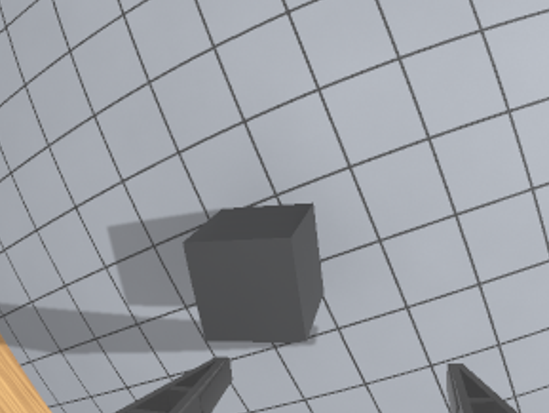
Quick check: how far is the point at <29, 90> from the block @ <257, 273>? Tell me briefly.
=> 11 centimetres or so.
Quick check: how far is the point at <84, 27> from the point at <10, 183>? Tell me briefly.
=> 7 centimetres or so.
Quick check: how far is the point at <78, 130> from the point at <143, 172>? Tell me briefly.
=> 3 centimetres or so.
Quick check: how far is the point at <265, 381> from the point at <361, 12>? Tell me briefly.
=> 13 centimetres or so.
